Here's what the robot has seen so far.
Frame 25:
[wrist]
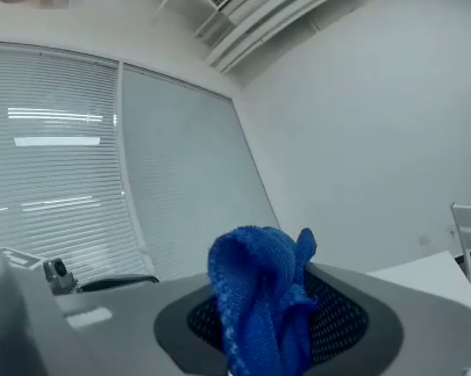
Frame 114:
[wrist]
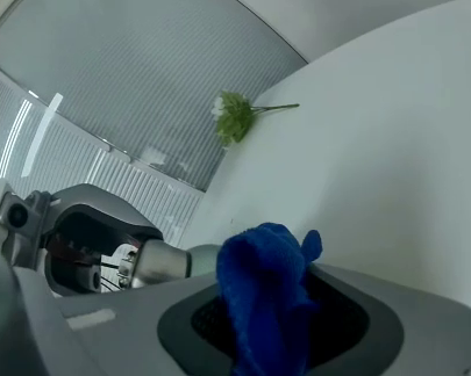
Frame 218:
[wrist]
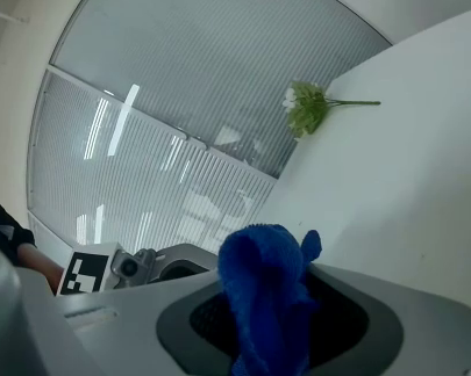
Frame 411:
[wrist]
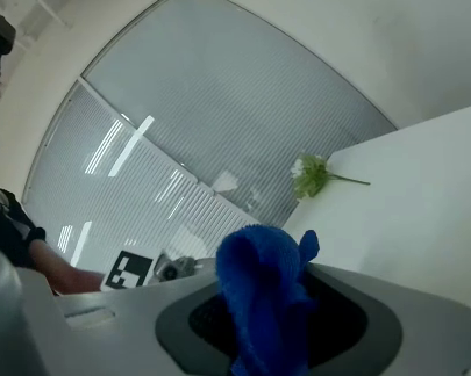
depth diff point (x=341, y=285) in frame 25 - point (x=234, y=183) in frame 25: -50.4 in
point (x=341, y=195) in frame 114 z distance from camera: 5.5 in
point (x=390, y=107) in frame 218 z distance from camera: 6.5 in
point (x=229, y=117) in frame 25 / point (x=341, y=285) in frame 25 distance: 66.1 in
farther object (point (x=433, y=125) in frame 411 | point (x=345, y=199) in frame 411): point (x=345, y=199) in frame 411
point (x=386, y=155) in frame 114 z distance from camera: 4.3 in
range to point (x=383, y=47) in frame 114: 5.8 in
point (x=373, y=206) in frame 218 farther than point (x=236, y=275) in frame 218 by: 3.2 in
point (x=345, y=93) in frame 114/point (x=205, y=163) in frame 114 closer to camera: point (x=345, y=93) in frame 114
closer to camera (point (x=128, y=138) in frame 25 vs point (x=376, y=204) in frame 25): point (x=128, y=138) in frame 25
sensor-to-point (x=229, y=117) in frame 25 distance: 62.6 in
